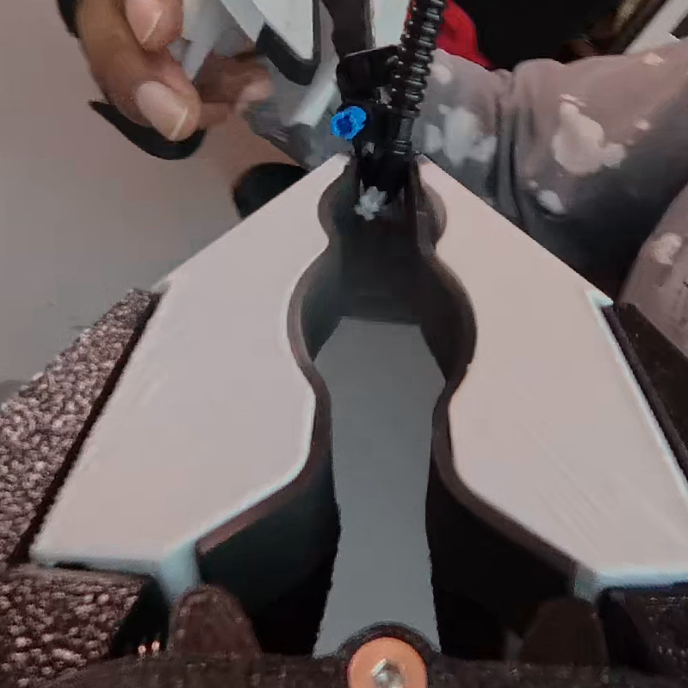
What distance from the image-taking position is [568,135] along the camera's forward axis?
403 mm

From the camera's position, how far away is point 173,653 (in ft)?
0.205

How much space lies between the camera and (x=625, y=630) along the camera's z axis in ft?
0.208

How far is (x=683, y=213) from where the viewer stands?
33.5 cm

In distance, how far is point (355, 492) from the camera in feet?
0.954

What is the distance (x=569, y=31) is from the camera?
101.7cm
